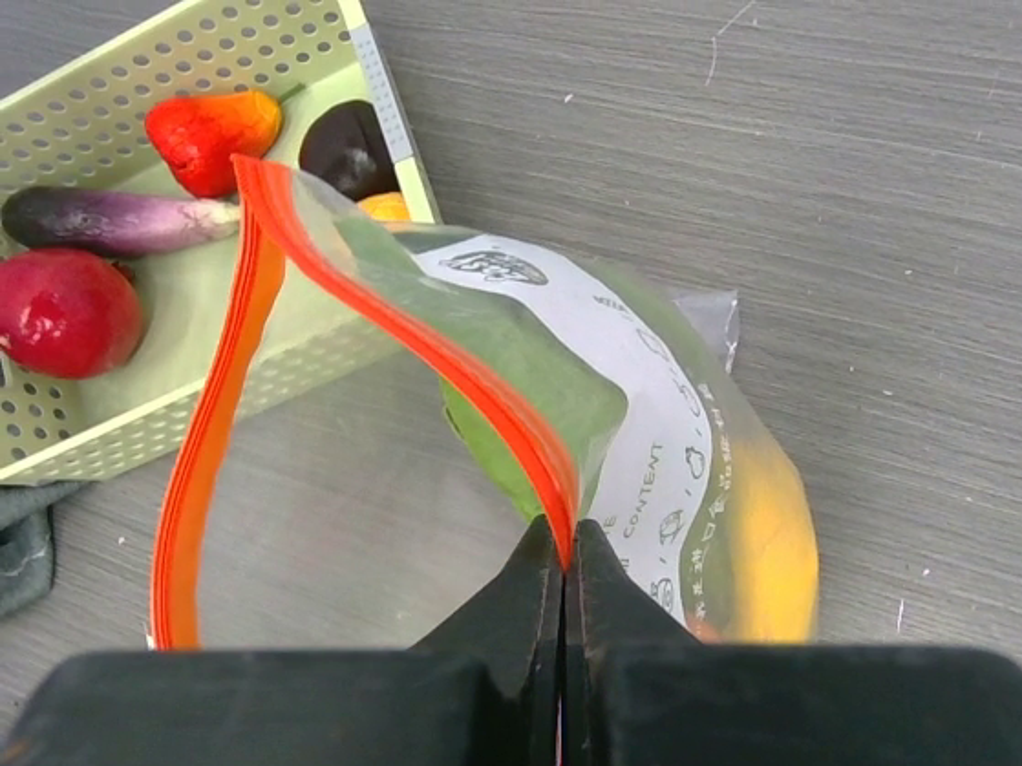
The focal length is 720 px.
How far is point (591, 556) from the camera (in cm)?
11.9
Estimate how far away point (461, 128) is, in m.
0.43
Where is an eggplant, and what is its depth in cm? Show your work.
Location: (106, 223)
Edge pixels: (116, 257), (121, 192)
Size in pixels = sqrt((121 - 116)^2 + (257 - 192)^2) = 65 px
Physical size: about 4.0 cm
Depth = focal length * physical size / size in pixels = 720 * 4.0 / 65 = 44.3 cm
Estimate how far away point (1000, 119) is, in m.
0.37
